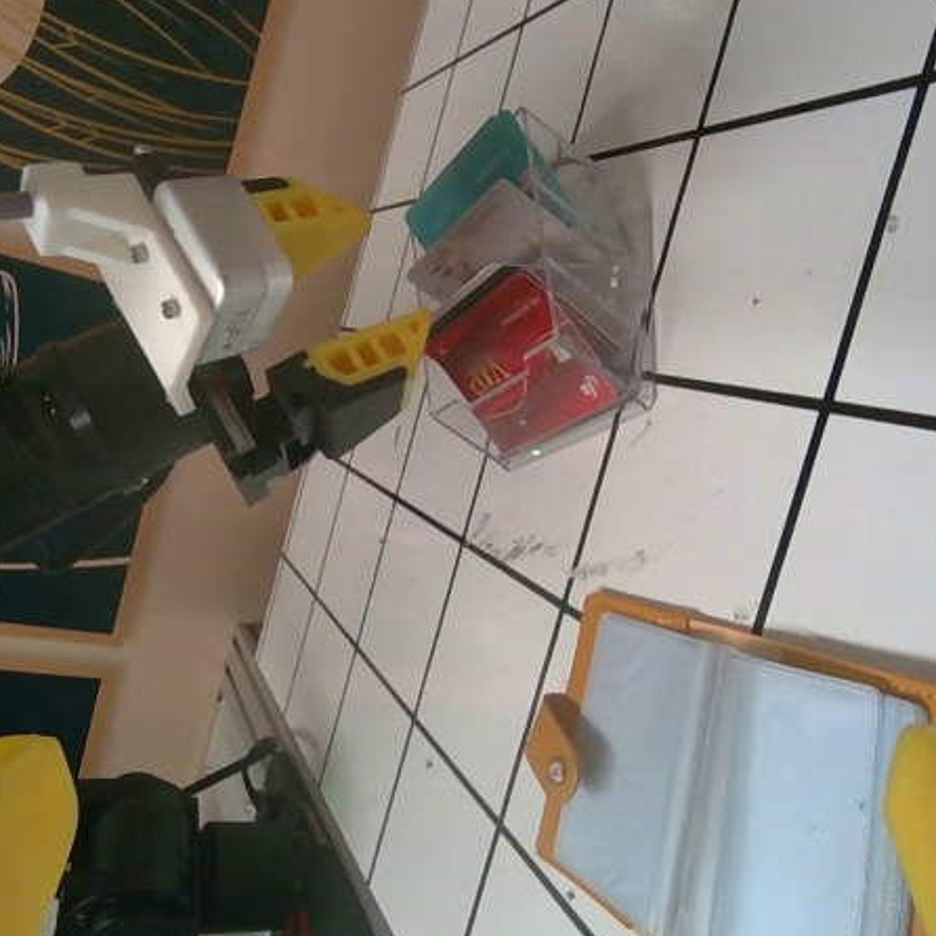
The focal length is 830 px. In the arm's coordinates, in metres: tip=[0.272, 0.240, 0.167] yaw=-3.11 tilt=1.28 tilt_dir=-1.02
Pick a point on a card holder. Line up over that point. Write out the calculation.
Card holder: pixel (741, 785)
Going straight down, the gripper lands: right of the picture
Gap right in the picture ≈ -0.092 m
Gap up in the picture ≈ 0.022 m
Picture right, in the arm's axes = (cos(yaw), sin(yaw)) = (cos(-3.11), sin(-3.11)) = (-1.000, -0.032)
Picture up, in the arm's axes = (-sin(yaw), cos(yaw)) = (0.032, -1.000)
Move = gap right · picture right + gap up · picture up = -0.092 · (-1.000, -0.032) + 0.022 · (0.032, -1.000) = (0.093, -0.019) m
New position = tip + move = (0.272, 0.240) + (0.093, -0.019) = (0.365, 0.221) m
Length of the move = √(0.093² + (-0.019)²) = 0.095 m
Already lined up (within 0.02 m)? 0.095 ≥ 0.02, so no
